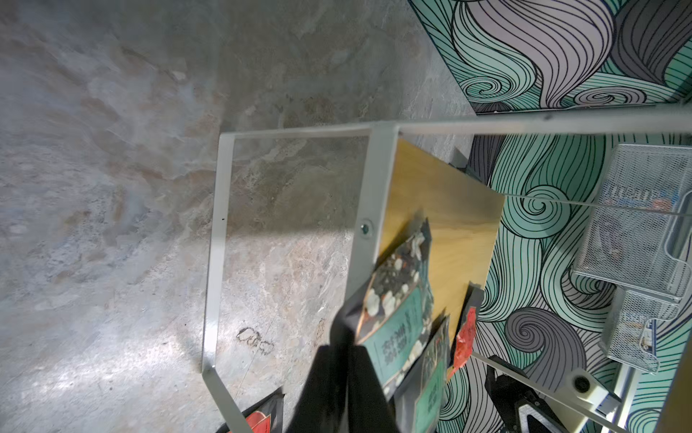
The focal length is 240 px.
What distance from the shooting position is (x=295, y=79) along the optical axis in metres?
0.236

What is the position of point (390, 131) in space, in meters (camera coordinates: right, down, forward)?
(0.018, -0.030, 0.088)

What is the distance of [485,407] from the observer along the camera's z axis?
729 mm

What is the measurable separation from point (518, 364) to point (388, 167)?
0.862m

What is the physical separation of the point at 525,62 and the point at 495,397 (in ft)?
1.927

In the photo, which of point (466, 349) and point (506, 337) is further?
point (506, 337)

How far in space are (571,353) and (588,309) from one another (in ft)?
0.376

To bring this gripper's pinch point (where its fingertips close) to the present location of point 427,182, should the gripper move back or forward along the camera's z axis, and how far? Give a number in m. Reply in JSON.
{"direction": "forward", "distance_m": 0.023}

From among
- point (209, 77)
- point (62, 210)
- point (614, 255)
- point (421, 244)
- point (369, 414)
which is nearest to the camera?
point (369, 414)

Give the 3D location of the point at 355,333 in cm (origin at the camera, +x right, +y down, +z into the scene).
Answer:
(0.5, 3.7, 8.6)

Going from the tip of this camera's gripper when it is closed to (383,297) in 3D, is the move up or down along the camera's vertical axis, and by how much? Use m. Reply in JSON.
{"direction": "up", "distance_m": 0.022}

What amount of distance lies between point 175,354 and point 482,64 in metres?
0.681

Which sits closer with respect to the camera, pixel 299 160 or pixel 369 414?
pixel 369 414

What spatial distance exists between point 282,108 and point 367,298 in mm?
202

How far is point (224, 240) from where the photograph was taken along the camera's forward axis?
21.3 centimetres

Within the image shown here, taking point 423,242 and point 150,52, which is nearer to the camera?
point 423,242

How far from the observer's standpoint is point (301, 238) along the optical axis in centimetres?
28.1

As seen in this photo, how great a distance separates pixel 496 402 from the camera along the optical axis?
400 mm

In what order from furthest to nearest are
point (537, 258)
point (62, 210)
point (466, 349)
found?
point (537, 258)
point (466, 349)
point (62, 210)

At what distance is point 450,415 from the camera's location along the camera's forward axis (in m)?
0.790

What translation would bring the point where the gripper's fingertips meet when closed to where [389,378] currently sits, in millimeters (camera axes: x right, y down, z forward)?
(21, 13, 9)

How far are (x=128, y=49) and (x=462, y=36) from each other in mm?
513

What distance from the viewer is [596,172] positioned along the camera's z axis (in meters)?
0.595

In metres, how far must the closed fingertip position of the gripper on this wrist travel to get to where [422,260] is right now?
0.057

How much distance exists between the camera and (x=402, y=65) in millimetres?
368

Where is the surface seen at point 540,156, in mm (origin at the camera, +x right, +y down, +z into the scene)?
(544, -164, 662)

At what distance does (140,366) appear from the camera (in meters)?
0.185
